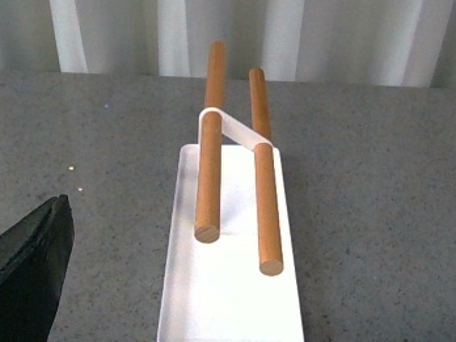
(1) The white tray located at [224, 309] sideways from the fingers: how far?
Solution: left 0.5 inches
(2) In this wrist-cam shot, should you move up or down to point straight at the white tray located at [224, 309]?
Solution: down
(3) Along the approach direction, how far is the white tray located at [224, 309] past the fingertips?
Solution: 7.6 inches
